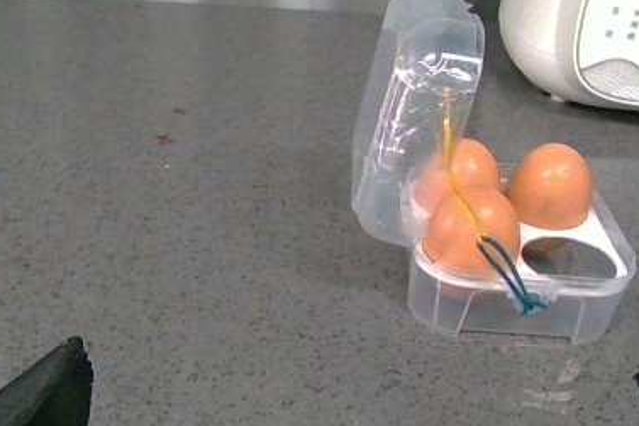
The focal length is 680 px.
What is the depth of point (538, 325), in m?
0.304
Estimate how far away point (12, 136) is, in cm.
45.7
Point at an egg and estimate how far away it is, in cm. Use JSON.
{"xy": [451, 235], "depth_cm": 29.4}
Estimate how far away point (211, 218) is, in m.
0.381
